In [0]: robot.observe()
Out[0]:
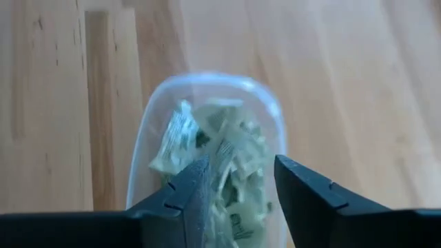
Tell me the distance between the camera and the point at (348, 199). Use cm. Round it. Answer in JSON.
{"estimate_cm": 6}
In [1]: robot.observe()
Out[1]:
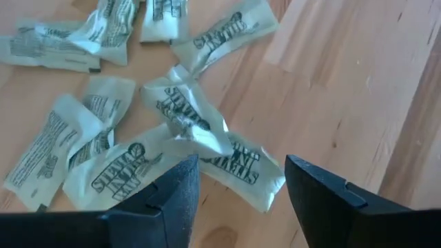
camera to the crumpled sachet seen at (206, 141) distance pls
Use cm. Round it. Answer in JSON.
{"estimate_cm": 11}
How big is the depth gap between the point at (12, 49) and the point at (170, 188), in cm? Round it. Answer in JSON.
{"estimate_cm": 6}
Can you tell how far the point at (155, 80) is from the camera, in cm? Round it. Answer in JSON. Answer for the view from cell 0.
{"estimate_cm": 20}
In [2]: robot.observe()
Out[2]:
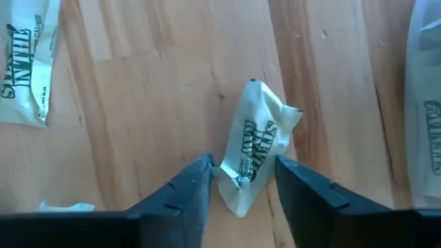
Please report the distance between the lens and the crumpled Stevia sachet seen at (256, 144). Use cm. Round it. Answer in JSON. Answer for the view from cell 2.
{"estimate_cm": 9}
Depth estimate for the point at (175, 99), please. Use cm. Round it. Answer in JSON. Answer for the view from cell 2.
{"estimate_cm": 10}
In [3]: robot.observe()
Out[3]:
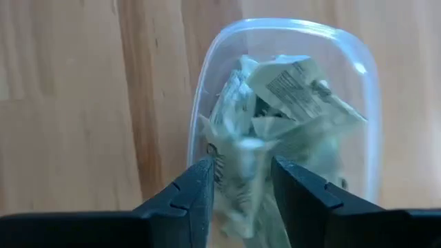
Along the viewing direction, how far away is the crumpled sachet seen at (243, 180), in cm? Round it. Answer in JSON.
{"estimate_cm": 12}
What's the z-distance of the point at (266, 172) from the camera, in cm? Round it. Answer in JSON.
{"estimate_cm": 12}
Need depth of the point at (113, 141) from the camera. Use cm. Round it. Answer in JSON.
{"estimate_cm": 15}
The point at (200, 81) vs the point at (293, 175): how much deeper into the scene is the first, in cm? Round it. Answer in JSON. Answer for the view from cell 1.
{"estimate_cm": 4}
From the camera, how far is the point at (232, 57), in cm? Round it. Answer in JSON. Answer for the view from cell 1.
{"estimate_cm": 13}
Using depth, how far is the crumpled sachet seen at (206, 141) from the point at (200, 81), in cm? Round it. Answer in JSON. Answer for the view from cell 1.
{"estimate_cm": 4}
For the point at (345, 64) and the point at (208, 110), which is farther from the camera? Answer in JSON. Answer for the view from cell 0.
{"estimate": "point at (345, 64)"}
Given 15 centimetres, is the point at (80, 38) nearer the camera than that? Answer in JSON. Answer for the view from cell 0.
{"estimate": false}
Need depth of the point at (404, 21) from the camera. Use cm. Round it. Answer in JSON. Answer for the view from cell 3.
{"estimate_cm": 17}
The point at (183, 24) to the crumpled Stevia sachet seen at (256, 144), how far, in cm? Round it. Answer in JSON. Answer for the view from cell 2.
{"estimate_cm": 6}
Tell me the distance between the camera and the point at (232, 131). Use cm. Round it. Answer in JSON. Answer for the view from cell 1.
{"estimate_cm": 12}
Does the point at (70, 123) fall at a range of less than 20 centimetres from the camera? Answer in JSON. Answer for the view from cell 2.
{"estimate": true}
